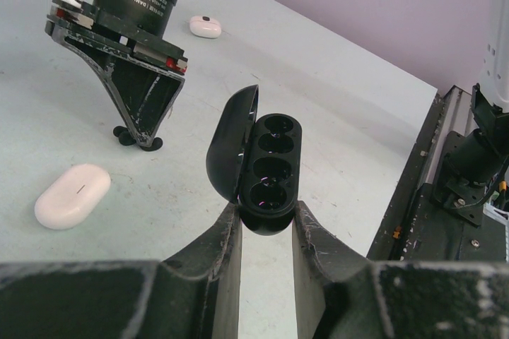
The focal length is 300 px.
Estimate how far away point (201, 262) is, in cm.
7.9
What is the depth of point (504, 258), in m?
0.366
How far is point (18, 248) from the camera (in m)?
0.236
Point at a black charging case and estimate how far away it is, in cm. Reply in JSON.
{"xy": [267, 166], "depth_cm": 13.5}
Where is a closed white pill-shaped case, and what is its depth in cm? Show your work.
Pixel: (73, 195)
Edge pixels: (55, 180), (89, 213)
Size in pixels = sqrt((89 - 55)**2 + (213 - 180)**2) = 47 px
Real size ~ 4.1 cm
Distance = focal length * real size / size in pixels = 300 * 4.1 / 47 = 26.2 cm
